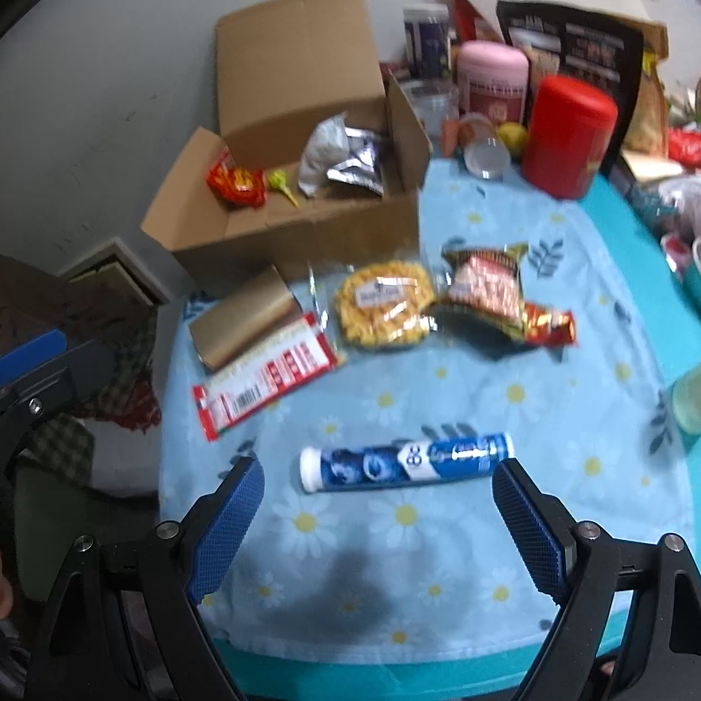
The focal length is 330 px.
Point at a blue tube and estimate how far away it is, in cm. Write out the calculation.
Pixel: (455, 458)
Edge pixels: (405, 443), (408, 485)
Span in pixels = sqrt((408 - 405)**2 + (485 - 443)**2) = 42 px
Real span ~ 2.8 cm
Distance = focal length * real span / span in pixels = 330 * 2.8 / 42 = 22.0 cm
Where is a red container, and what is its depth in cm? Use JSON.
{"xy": [572, 122], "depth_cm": 23.8}
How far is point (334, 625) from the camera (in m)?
0.185
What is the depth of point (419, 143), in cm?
23.7
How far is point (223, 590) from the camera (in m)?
0.195
